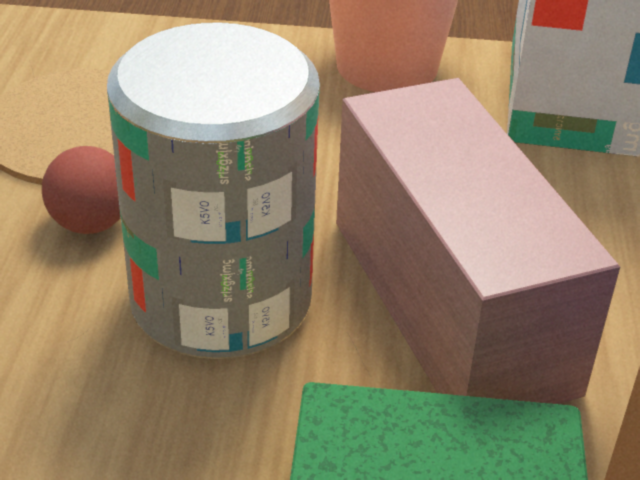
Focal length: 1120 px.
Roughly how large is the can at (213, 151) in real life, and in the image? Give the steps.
Real size ~ 12.6 cm
Edges: (213, 23), (213, 358)
Size in pixels = 358 - 23 = 335 px
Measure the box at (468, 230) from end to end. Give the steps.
Real size ~ 14.4 cm
Edges: (385, 91), (570, 400)
Size in pixels = sqrt((570 - 385)**2 + (400 - 91)**2) = 360 px
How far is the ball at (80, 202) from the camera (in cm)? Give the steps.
Real size ~ 3.6 cm
Edges: (74, 147), (84, 233)
Size in pixels = sqrt((84 - 74)**2 + (233 - 147)**2) = 87 px
Distance = focal length * real size / size in pixels = 1120 * 3.6 / 87 = 46.3 cm
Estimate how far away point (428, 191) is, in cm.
41.1
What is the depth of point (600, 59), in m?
0.517
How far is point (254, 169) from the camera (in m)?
0.376
